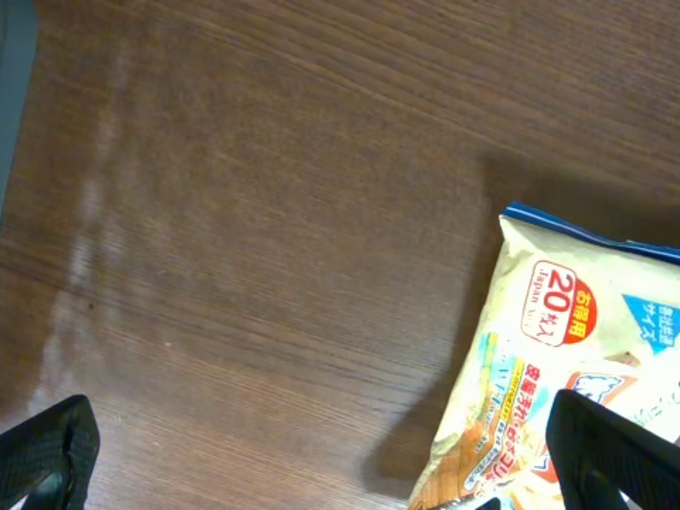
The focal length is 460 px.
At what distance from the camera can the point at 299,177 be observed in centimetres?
25.3

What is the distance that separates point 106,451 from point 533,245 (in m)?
0.287

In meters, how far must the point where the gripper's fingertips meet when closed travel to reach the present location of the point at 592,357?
0.171

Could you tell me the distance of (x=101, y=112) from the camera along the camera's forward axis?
0.248m

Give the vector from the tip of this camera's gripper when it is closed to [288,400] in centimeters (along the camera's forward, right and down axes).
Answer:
(18.6, -2.8, 5.5)

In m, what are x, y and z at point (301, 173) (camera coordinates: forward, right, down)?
(0.252, -0.022, -0.045)

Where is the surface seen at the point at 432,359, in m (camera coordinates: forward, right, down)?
(0.273, 0.054, 0.061)

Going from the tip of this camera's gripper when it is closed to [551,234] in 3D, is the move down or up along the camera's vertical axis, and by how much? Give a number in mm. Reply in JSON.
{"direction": "up", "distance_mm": 44}

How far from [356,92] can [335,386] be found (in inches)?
6.65

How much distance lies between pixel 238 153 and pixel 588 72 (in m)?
0.187

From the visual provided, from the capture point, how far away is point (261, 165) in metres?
0.252

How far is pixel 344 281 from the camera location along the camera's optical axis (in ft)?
0.868

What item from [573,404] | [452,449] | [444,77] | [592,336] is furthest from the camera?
[452,449]

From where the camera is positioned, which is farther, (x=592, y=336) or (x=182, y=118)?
(x=182, y=118)

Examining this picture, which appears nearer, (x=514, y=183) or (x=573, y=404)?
(x=573, y=404)

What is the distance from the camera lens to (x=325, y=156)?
250mm

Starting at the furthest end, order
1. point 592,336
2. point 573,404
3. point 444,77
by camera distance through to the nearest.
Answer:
point 444,77, point 592,336, point 573,404

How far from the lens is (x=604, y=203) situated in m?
0.251

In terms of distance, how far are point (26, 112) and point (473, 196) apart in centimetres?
25.3

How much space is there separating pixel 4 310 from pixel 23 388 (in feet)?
0.172

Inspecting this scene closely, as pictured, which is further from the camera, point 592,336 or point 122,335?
point 122,335

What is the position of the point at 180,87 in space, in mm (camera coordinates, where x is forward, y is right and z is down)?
(245, -86, -90)

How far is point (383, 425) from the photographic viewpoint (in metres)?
0.283

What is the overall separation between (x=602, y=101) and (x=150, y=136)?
24.1cm

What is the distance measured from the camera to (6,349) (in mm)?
280

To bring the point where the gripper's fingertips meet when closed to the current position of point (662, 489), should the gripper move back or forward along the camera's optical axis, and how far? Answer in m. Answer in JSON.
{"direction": "back", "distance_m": 0.029}

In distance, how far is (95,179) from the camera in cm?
25.6
